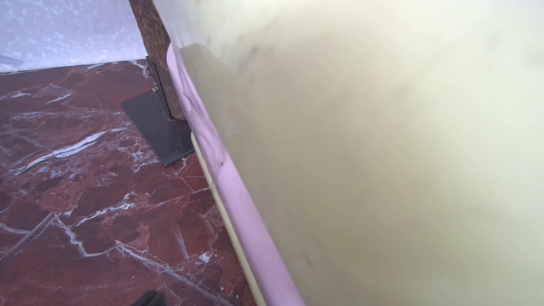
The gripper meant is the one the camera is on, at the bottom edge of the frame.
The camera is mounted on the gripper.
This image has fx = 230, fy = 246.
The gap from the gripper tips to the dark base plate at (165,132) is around 0.282 m.
